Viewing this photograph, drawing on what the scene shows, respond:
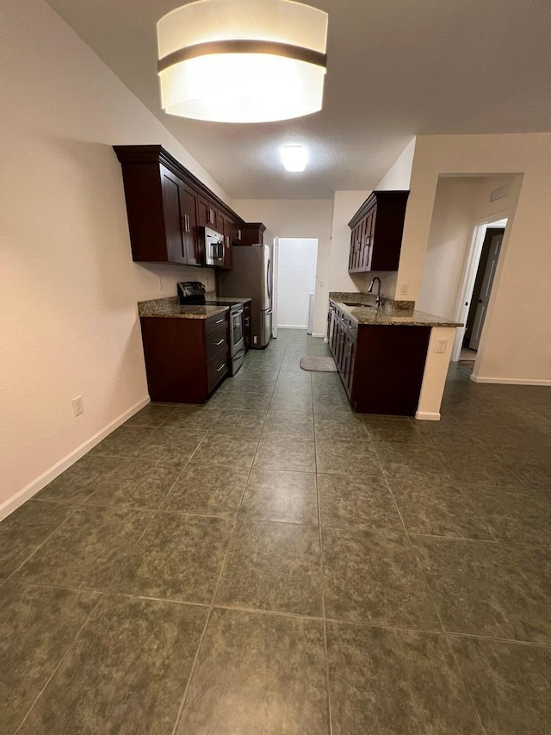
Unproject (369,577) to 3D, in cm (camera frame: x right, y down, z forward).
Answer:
(42, 93, 128)

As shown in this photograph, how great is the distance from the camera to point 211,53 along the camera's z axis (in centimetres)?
107

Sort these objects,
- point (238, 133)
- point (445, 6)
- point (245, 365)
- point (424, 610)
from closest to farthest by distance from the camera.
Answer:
1. point (424, 610)
2. point (445, 6)
3. point (238, 133)
4. point (245, 365)

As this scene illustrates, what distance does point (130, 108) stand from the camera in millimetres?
2482

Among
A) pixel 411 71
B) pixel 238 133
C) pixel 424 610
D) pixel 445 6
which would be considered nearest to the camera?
pixel 424 610

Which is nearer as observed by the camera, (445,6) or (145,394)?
(445,6)

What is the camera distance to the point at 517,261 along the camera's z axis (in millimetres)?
3375

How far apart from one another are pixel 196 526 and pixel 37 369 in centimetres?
133

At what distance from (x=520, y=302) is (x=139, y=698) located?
15.2ft

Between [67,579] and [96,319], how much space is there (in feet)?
5.44

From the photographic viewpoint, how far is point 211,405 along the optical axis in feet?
9.82

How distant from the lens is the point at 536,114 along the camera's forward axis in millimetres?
2645

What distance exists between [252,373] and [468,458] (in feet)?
8.60

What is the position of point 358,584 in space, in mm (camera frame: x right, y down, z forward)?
(361, 943, 1253)

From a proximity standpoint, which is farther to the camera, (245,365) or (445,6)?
(245,365)

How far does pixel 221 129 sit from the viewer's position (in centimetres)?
302

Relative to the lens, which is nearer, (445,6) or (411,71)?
(445,6)

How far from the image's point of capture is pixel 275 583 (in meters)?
1.25

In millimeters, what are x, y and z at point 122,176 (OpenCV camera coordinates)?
(-1284, -1606, 2422)

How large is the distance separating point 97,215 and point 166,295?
112 centimetres

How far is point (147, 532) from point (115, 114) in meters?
3.05

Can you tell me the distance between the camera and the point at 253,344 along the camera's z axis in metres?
5.28

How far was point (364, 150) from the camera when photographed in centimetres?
349
